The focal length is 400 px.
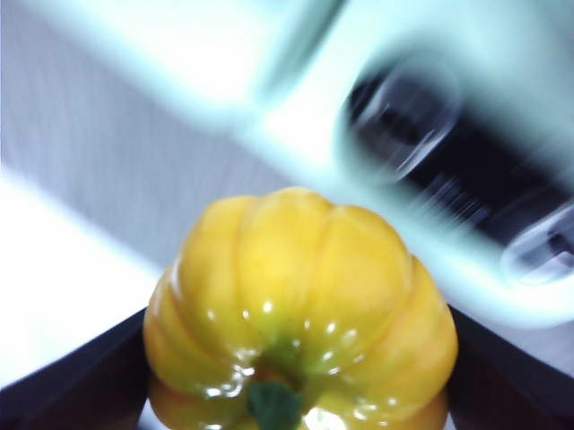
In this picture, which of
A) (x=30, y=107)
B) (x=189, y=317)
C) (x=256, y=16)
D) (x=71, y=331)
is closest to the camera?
(x=189, y=317)

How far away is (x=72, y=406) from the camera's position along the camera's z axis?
0.076 meters

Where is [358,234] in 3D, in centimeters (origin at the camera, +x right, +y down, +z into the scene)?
(1.5, 0.5, 9.5)

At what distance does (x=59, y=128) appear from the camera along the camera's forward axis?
0.284 metres

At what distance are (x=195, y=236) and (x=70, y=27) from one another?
0.233 metres

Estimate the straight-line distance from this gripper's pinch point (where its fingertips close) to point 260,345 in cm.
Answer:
3.9

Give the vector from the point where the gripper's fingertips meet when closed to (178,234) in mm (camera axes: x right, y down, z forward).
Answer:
(-85, -15, 168)

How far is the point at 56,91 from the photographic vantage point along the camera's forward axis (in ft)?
0.902

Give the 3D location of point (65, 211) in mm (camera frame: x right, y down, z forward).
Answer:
(-172, -1, 305)

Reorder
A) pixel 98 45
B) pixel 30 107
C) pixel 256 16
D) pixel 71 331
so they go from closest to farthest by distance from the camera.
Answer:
pixel 256 16 < pixel 98 45 < pixel 30 107 < pixel 71 331

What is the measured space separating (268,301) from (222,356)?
1.5 cm

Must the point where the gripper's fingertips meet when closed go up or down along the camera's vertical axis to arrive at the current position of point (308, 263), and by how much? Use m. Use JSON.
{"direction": "up", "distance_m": 0.019}

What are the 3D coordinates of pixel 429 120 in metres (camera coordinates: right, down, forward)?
(0.060, -0.042, 0.181)

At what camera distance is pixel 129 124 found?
0.272 meters

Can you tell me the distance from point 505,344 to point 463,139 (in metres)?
0.113

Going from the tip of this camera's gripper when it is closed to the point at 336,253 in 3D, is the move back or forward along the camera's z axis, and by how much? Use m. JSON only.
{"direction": "back", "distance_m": 0.033}

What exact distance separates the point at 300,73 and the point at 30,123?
0.704 feet

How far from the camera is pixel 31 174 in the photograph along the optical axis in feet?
0.985

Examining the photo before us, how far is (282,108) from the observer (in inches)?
7.52

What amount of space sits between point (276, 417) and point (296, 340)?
15 mm

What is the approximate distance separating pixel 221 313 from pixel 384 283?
0.036 m

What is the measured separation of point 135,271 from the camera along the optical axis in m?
0.309

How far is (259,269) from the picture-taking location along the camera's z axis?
0.290ft

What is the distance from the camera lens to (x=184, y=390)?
0.292ft

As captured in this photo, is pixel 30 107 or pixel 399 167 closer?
pixel 399 167

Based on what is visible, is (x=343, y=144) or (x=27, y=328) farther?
(x=27, y=328)

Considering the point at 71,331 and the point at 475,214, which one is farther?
the point at 71,331
